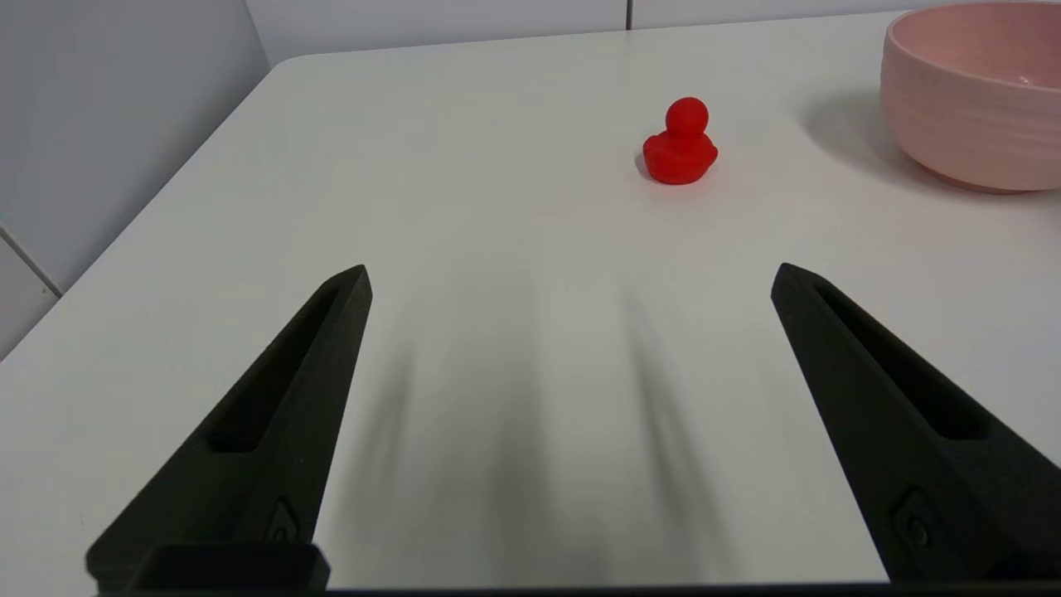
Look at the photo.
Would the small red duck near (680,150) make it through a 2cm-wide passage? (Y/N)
N.
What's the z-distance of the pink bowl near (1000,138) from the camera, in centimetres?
About 26.2cm.
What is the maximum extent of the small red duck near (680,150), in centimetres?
Around 4.8cm, longest side.
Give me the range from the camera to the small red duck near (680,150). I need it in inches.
Close to 12.6in.
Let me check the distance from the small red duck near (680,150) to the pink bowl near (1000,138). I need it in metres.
Roughly 0.155m in a straight line.
